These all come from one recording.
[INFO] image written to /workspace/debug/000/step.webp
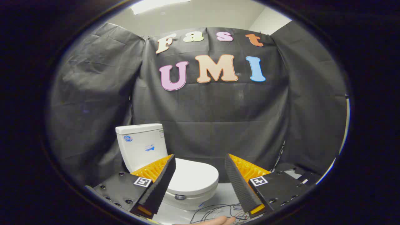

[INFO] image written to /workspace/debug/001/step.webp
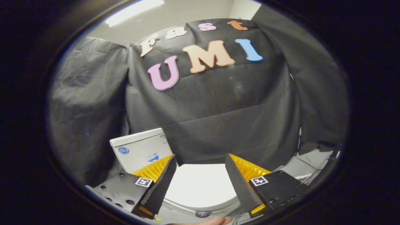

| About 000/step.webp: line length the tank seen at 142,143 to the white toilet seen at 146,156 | 91 millimetres |
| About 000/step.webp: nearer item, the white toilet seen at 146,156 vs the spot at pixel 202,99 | the white toilet seen at 146,156 |
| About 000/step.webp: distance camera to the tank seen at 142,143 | 519 millimetres |
